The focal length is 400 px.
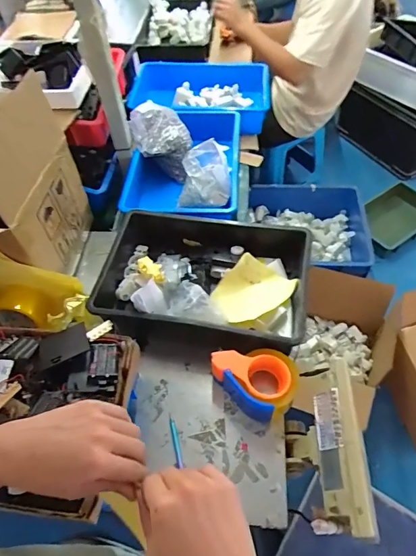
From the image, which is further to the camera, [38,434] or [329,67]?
[329,67]

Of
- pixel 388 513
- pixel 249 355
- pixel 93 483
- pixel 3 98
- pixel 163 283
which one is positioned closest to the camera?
pixel 93 483

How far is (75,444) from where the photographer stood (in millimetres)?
345

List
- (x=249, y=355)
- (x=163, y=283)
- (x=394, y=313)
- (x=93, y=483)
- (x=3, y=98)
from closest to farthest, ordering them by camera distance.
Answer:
(x=93, y=483) < (x=249, y=355) < (x=163, y=283) < (x=3, y=98) < (x=394, y=313)

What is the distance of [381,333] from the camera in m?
1.399

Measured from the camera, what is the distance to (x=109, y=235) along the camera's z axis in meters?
1.005

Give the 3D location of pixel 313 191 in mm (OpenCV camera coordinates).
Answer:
(438, -359, 1672)

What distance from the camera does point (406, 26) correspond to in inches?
88.18

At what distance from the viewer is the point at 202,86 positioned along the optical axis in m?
1.328

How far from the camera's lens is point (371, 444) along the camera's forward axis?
1307mm

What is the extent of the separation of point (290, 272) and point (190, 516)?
620 millimetres

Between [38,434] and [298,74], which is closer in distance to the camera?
[38,434]

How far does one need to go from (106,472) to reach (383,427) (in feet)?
4.254

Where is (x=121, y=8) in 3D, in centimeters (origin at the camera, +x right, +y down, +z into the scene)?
(-48.3, -149.7, 223.1)

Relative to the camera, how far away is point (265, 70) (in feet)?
4.417

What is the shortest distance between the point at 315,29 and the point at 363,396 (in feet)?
3.850

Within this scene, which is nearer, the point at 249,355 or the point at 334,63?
the point at 249,355

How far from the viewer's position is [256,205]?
1.761m

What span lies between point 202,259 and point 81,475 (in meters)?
0.586

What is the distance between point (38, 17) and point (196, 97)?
3.479 feet

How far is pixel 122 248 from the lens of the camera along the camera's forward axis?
3.115 ft

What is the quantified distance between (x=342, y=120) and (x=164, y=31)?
3.710 feet

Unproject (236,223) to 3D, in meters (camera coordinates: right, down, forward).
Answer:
(0.063, -0.119, 0.877)
